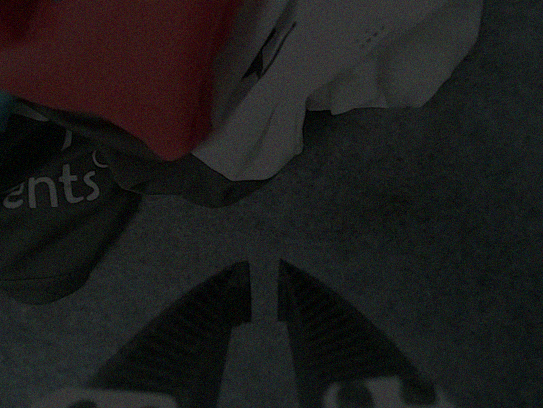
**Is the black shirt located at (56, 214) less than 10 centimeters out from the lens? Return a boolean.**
false

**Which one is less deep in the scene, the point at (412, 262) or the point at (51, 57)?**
The point at (51, 57), it seems.

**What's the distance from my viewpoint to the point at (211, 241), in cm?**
Maybe 20.7 centimeters.

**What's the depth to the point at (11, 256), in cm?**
Roughly 18.8 centimeters from the viewpoint.

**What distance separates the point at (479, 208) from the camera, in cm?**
I'd estimate 19.9 centimeters.

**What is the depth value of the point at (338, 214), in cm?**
It's roughly 20.3 centimeters from the lens.

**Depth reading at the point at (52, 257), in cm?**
The point at (52, 257) sits about 19.2 centimeters away.

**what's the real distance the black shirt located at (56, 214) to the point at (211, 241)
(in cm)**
approx 7.3 centimeters

